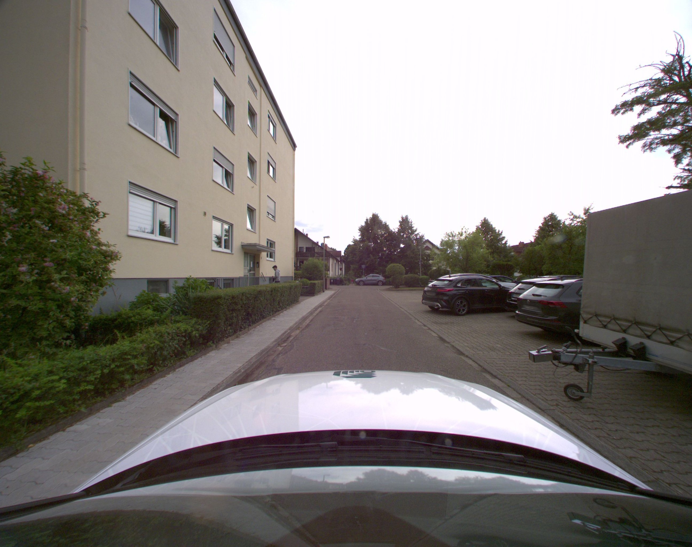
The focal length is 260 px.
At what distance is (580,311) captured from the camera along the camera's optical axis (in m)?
4.10

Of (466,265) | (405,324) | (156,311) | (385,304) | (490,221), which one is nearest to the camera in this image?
(156,311)

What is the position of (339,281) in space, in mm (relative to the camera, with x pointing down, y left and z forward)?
(1403, 1711, 40531)

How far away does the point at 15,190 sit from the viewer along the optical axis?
363cm

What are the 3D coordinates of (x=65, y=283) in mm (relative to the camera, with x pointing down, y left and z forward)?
(156, 3784, 3438)

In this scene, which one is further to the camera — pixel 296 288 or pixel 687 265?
pixel 296 288

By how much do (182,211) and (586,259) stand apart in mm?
10423

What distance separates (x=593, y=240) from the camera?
3.93 metres

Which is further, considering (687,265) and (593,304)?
(593,304)

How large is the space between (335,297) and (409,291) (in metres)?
8.49

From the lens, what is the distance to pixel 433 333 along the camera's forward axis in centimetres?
676

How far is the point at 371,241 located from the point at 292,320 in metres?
32.5

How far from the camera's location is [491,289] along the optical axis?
10037 millimetres

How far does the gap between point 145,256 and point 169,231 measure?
61.7 inches

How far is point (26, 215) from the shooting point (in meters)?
3.42

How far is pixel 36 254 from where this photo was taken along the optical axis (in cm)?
329

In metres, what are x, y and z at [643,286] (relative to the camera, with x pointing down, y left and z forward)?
(0.18, -3.63, 3.21)

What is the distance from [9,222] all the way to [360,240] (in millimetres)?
39019

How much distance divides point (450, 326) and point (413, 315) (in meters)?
2.05

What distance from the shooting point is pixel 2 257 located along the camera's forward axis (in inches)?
129

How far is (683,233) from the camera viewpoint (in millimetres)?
2840

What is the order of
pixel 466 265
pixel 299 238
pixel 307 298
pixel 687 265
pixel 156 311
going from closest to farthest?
pixel 687 265 → pixel 156 311 → pixel 307 298 → pixel 466 265 → pixel 299 238

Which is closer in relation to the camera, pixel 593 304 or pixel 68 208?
pixel 68 208
